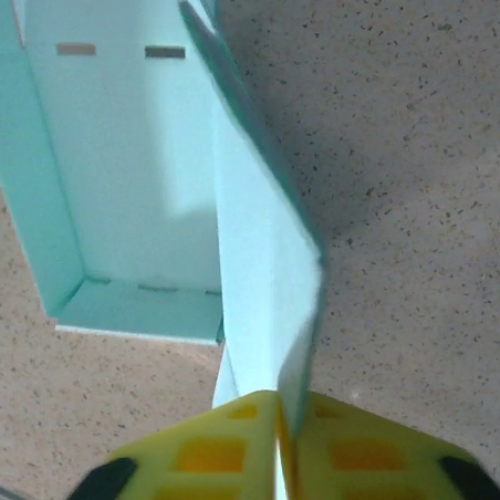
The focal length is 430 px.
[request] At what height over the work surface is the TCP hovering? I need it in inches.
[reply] 7.1
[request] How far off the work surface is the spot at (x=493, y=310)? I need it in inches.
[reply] 0.0
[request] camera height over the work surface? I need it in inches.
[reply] 10.3
